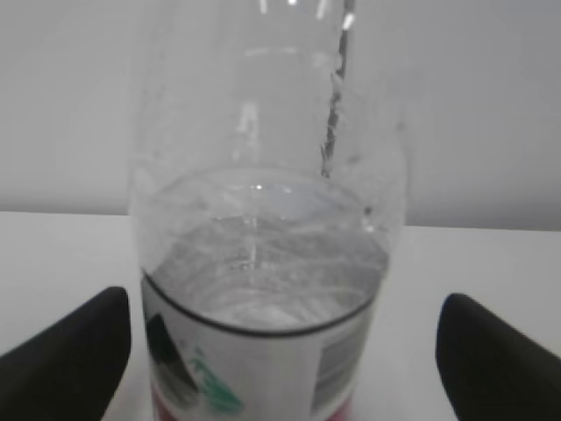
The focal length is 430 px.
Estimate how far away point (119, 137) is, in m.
0.322
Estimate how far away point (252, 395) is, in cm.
9.1
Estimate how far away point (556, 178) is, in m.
0.377
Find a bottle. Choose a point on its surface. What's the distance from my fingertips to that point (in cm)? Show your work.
Where the fingertips would meet: at (288, 309), depth: about 12.0 cm
Bottle: at (269, 162), depth: about 34.1 cm
Forward = object depth - fingertip depth = 34.1 - 12.0 = 22.1 cm
Right of the fingertips: about -1.1 cm
Down from the fingertips: about -5.8 cm
Straight-line distance = sqrt(forward^2 + right^2 + down^2) = sqrt(22.1^2 + (-1.1)^2 + (-5.8)^2) = 22.9 cm
